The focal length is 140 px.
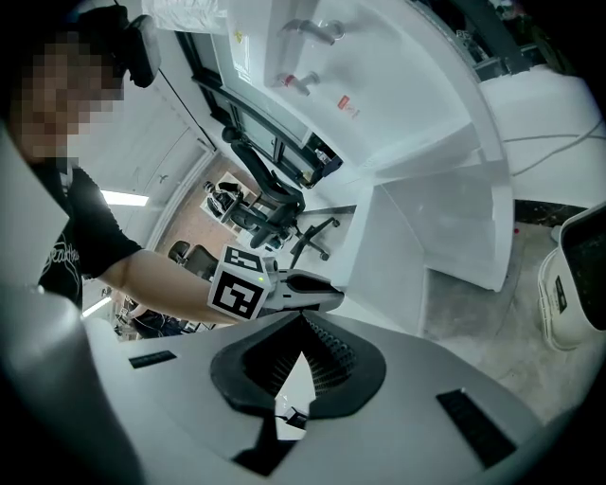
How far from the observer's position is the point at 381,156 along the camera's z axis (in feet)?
0.764

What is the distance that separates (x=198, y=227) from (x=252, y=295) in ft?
12.260

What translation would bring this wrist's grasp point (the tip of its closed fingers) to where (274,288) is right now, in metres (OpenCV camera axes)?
(-0.036, 0.015, 0.082)

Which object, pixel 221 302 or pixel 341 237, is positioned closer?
pixel 221 302

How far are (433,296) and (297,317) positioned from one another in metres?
0.520

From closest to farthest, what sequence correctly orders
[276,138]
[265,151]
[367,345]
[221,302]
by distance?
[367,345] < [221,302] < [276,138] < [265,151]

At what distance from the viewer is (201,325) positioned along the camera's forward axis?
2653mm

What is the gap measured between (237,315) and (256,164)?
1.025m

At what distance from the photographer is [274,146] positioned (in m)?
1.723

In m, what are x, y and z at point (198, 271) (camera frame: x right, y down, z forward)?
(-1.233, 0.377, 1.411)

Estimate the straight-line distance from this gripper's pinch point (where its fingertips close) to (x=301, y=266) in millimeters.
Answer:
1225

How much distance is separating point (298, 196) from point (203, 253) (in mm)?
1283

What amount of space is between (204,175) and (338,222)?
3366mm

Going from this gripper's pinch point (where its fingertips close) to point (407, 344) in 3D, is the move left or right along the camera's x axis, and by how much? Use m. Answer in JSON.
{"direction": "right", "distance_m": 0.058}

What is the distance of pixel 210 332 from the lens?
2.56 inches

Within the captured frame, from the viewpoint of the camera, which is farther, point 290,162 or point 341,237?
point 290,162

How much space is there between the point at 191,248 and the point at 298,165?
1.846 m

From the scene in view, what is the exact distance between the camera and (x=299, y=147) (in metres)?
1.431

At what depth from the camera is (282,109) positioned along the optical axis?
106.1cm

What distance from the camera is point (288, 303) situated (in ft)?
0.590

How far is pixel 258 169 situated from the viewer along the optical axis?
3.072ft

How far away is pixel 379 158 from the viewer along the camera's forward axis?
23.7cm

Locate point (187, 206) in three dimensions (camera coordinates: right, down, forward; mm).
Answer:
(-2796, -782, 2816)

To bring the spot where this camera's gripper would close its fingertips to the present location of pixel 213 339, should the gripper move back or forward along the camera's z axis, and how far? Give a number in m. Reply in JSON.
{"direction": "back", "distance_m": 0.048}

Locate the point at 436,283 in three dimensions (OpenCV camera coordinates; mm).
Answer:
(442, 152, 372)

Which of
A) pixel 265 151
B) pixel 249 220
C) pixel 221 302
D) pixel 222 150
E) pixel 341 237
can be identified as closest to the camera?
pixel 221 302

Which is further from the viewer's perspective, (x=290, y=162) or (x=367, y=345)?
(x=290, y=162)
